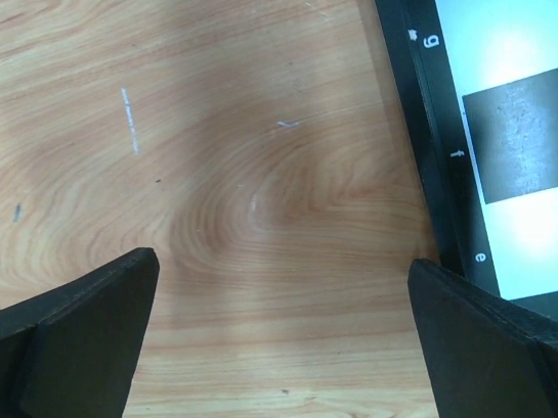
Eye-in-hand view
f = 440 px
(1) How far into the scene is point <462, 352>, counting from the camera, in cm? Number only.
Solution: 10.4
(2) How far into the scene is point <429, 370>, counting from the camera, in cm? Number only.
Solution: 12.7
(3) How far into the scene is point <59, 270>, counting from the camera, in cm? Number only.
Solution: 17.9
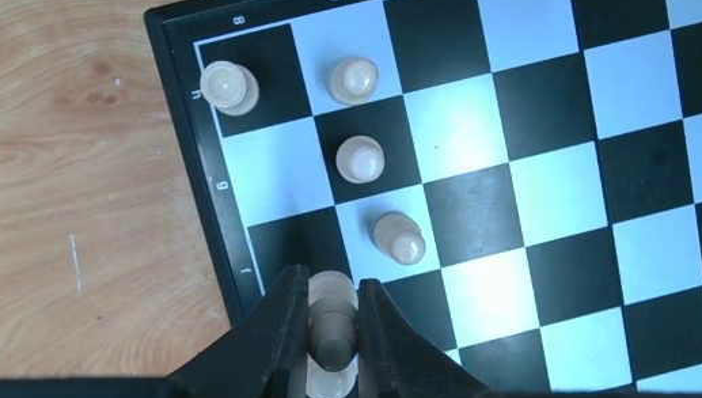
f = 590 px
(4) How far into the scene is point <114, 253>, counting from the camera, in cm? Number only.
Solution: 21.7
(5) How far into the scene is point <270, 121>, counting from the camera, in cm? Number only.
Solution: 19.9
(6) How far into the scene is point <638, 65>, counting from the camera, in cm? Number only.
Solution: 20.7
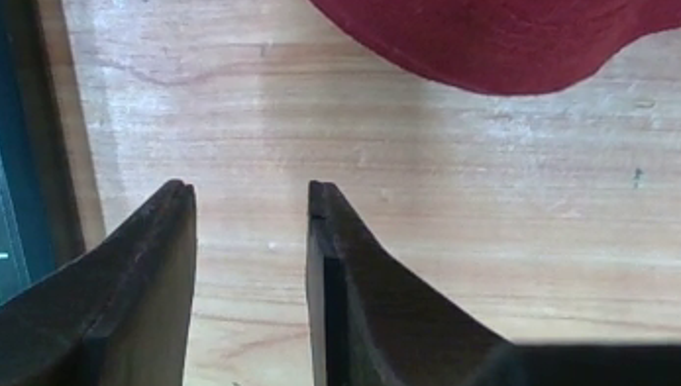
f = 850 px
(7) How far into the scene is point <250, 289>, counting from the camera, in cm? Number only.
Solution: 19.5
(8) How far into the scene is point <309, 63>, counting from the camera, in cm? Number only.
Solution: 17.0
(9) How far into the scene is point <161, 75>, counting from the camera, in cm? Number only.
Solution: 17.3
